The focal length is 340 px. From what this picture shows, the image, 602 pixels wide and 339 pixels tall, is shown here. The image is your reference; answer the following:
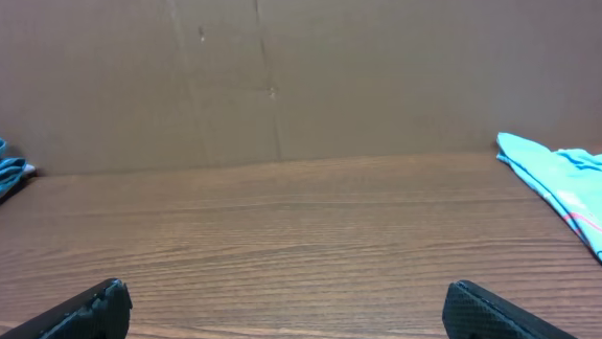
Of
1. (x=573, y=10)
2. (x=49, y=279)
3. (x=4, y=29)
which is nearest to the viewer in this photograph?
(x=49, y=279)

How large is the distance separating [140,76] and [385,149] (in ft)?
1.500

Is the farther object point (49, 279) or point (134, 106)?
point (134, 106)

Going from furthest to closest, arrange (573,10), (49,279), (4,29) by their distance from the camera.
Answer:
(4,29) > (573,10) > (49,279)

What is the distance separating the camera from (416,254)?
14.73 inches

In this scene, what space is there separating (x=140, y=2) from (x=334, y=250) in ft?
1.630

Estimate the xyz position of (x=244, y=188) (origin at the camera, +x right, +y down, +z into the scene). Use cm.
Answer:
(-9.5, 3.2, 56.3)

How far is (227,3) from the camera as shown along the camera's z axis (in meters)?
0.532

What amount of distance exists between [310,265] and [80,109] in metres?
0.556

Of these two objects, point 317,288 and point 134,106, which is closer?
point 317,288

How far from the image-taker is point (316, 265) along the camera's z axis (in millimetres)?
376

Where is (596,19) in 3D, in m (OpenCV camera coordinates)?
(0.419, -0.213, 0.500)

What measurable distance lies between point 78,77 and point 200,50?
0.247 m

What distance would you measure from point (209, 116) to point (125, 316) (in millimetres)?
557

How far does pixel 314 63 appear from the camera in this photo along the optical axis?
561 millimetres

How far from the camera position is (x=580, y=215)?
0.380 metres

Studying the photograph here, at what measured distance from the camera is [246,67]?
57.3cm

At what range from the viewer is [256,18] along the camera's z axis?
538mm

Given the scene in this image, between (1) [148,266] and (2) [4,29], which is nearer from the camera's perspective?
(1) [148,266]

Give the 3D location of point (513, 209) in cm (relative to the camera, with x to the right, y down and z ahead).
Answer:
(26.3, 5.0, 42.8)

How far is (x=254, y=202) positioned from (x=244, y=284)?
0.172 meters

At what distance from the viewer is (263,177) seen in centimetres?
59.2

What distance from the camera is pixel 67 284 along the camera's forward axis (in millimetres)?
387
